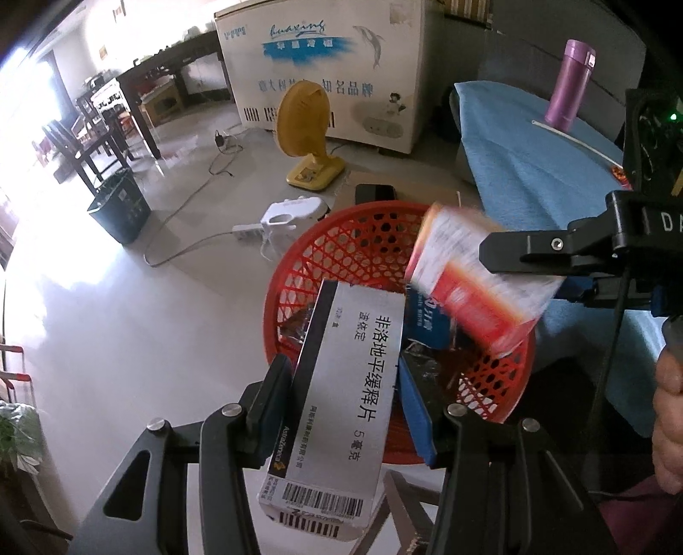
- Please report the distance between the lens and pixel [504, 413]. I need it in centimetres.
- 15.5 centimetres from the camera.
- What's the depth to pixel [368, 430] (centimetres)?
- Estimated at 9.2 centimetres.
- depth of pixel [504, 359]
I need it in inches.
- Maybe 8.1 inches.
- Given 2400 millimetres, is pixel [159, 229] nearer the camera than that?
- Yes.
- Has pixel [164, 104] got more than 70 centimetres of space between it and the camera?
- Yes.
